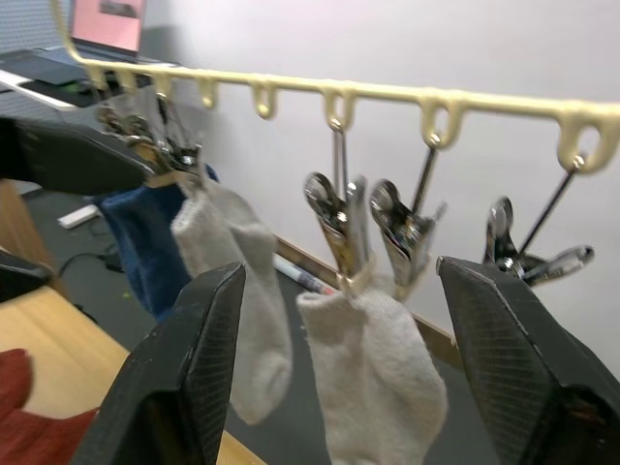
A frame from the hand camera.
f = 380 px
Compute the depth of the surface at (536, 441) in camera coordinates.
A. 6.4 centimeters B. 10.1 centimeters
A
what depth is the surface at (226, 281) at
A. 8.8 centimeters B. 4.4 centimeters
A
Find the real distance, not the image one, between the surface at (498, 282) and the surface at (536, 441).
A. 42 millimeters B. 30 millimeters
B
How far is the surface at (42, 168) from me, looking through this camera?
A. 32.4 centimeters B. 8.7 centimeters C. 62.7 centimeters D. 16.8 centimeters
D
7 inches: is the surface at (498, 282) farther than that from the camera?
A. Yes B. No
B
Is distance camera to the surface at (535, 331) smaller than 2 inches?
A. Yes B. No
B
